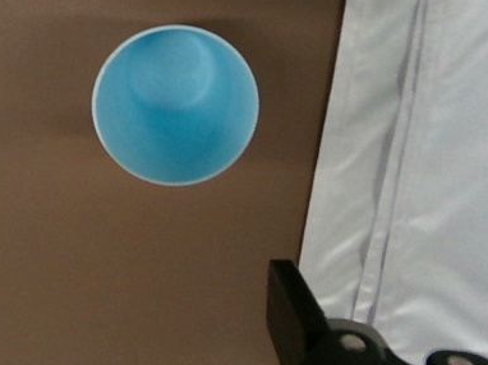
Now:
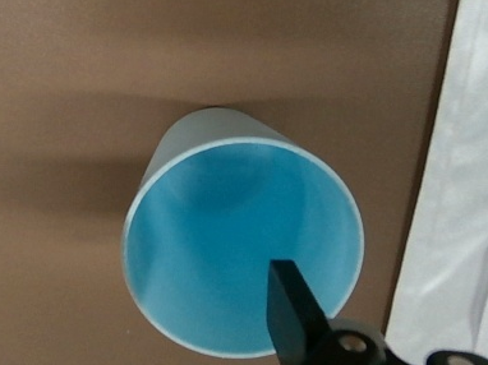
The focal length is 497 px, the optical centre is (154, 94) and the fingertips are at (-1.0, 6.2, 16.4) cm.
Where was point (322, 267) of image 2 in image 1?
[237, 124]
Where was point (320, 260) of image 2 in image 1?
[237, 121]
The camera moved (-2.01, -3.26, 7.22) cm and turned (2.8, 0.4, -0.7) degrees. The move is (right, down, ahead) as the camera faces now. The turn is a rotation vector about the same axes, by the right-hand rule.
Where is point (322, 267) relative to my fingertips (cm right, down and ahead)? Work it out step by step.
Match in image 1: (237, 124)
Lens distortion: small
Without the rotation = (237, 124) rotated by (-2.8, -0.4, 0.7) degrees = (233, 149)
Parallax in y = 149 - 267 = -118 px
Pixels from centre = 149 - 94 = 55 px
Depth = (focal length · move down - pixels from centre · move ahead) / parallax = (497 · (-3.26) - 55 · 7.22) / (-118) = (-1620.22 - 397.1) / (-118) = -2017.32 / (-118) = 17.1 cm
Right of the camera = (x - centre x) · depth / focal length = (322 - 154) · 17.1 / 497 = 5.8 cm
Down from the camera = (y - centre y) · depth / focal length = (267 - 94) · 17.1 / 497 = 6.0 cm
From the fingertips = (right, down, depth) - fingertips = (5.8, 6.0, 17.1) - (-1.0, 6.2, 16.4) = (6.8, -0.2, 0.7) cm
Between the fingers? no
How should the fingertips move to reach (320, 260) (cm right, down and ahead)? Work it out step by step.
Match in image 1: (237, 121)
Lens distortion: small
Without the rotation = (237, 121) rotated by (-2.8, -0.4, 0.7) degrees = (233, 146)
Parallax in y = 146 - 260 = -114 px
Pixels from centre = 146 - 94 = 52 px
Depth = (focal length · move down - pixels from centre · move ahead) / parallax = (497 · (-3.26) - 52 · 7.22) / (-114) = (-1620.22 - 375.44) / (-114) = -1995.66 / (-114) = 17.5 cm
Right of the camera = (x - centre x) · depth / focal length = (320 - 154) · 17.5 / 497 = 5.8 cm
Down from the camera = (y - centre y) · depth / focal length = (260 - 94) · 17.5 / 497 = 5.8 cm
From the fingertips = (right, down, depth) - fingertips = (5.8, 5.8, 17.5) - (-1.0, 6.2, 16.4) = (6.8, -0.4, 1.1) cm
Between the fingers? no
